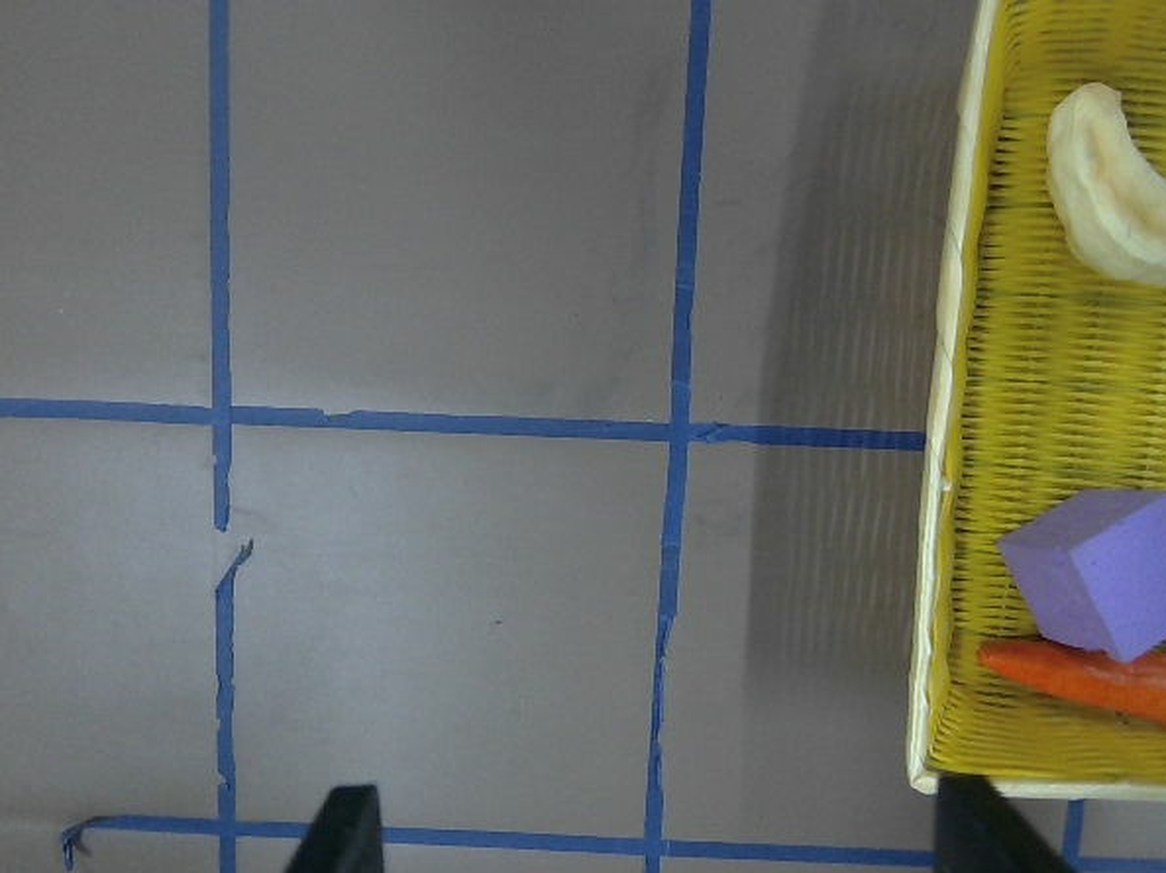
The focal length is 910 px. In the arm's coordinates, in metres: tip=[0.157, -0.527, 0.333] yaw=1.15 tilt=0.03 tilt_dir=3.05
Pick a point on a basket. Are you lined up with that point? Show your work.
Basket: at (1072, 373)
Where the gripper would land: (618, 532)
Offset right in the picture: about 0.235 m
Offset up in the picture: about 0.079 m
Picture right, in the arm's axes = (cos(yaw), sin(yaw)) = (cos(1.15), sin(1.15)) = (0.408, 0.913)
Picture up, in the arm's axes = (-sin(yaw), cos(yaw)) = (-0.913, 0.408)
Move = offset right * picture right + offset up * picture up = 0.235 * (0.408, 0.913) + 0.079 * (-0.913, 0.408) = (0.024, 0.247) m
Target = tip + move = (0.157, -0.527) + (0.024, 0.247) = (0.181, -0.280) m
Length of the move = sqrt(0.024^2 + 0.247^2) = 0.248 m
Lined up (within 0.02 m)? 0.248 >= 0.02, so no
